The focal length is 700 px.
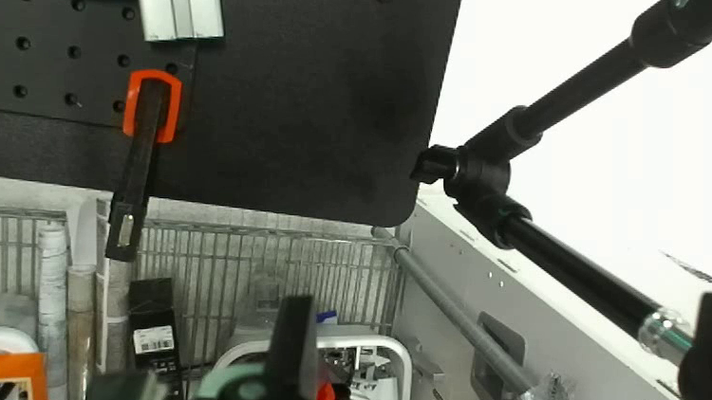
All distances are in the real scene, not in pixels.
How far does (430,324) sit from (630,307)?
0.80m

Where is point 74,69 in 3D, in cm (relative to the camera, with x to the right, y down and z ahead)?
(-15.2, -7.0, 38.9)

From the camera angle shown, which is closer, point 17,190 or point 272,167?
point 272,167

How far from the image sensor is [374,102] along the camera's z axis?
0.43 metres

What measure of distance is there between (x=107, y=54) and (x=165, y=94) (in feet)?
0.12

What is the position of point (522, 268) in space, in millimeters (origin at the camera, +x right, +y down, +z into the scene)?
(202, 84, 832)

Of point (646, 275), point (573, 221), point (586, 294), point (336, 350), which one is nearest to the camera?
point (586, 294)

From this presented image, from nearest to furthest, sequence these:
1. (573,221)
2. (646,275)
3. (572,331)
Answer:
(572,331) → (646,275) → (573,221)

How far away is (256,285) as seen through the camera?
1131 millimetres

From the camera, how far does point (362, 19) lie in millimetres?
419

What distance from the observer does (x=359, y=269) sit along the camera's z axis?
3.904 ft

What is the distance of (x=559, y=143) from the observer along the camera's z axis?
50.89 inches

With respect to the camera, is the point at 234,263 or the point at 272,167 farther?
the point at 234,263

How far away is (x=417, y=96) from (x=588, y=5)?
2.808ft

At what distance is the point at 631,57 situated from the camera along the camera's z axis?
296 mm

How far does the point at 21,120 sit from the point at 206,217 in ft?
2.39

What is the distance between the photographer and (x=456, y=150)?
1.262ft

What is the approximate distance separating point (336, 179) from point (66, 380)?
0.82 meters

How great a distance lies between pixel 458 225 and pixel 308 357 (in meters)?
0.90

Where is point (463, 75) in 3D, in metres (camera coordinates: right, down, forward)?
(0.180, -0.207, 1.170)

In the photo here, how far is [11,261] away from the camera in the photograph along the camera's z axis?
1.04 meters

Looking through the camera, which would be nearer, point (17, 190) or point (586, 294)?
point (586, 294)

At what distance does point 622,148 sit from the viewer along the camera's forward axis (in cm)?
133.1
